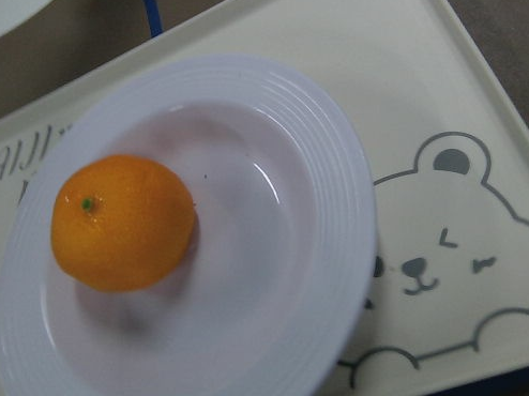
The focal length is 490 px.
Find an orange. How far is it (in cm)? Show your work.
Pixel: (124, 209)
Endpoints: (51, 223), (193, 223)
Size in the image = 193 - 51 = 142 px
Actual size ~ 6.4 cm
Depth = focal length * actual size / size in the image = 490 * 6.4 / 142 = 22.1 cm
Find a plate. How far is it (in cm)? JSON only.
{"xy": [255, 313], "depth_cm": 22.5}
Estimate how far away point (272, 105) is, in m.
0.24
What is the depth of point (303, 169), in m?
0.22
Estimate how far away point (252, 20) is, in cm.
33.7
